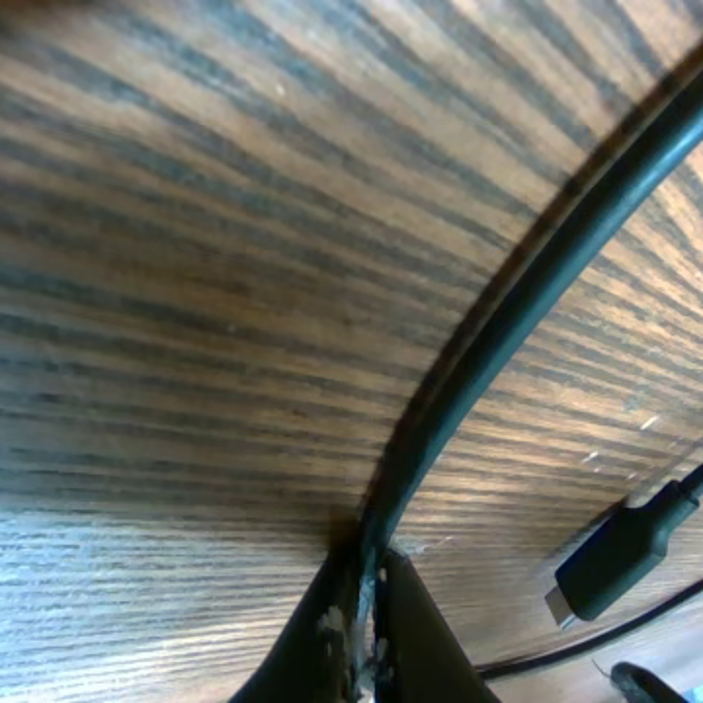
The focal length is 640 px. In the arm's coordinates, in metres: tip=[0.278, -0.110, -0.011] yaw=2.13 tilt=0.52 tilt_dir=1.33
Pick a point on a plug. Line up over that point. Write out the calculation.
Plug: pixel (620, 553)
Going straight down, the gripper lands at: (357, 555)
Offset right in the image ≈ 0.052 m
Offset up in the image ≈ -0.026 m
Image right, in the arm's axes = (cos(yaw), sin(yaw)) = (cos(2.13), sin(2.13)) = (-0.531, 0.848)
Image up, in the arm's axes = (-sin(yaw), cos(yaw)) = (-0.848, -0.531)
Move = offset right × image right + offset up × image up = 0.052 × (-0.531, 0.848) + (-0.026) × (-0.848, -0.531) = (-0.006, 0.058) m
Goal = tip + move = (0.278, -0.110) + (-0.006, 0.058) = (0.272, -0.052) m
Length of the move = √((-0.006)² + 0.058²) = 0.058 m
Lined up before moving (within 0.02 m)? 0.058 ≥ 0.02, so no
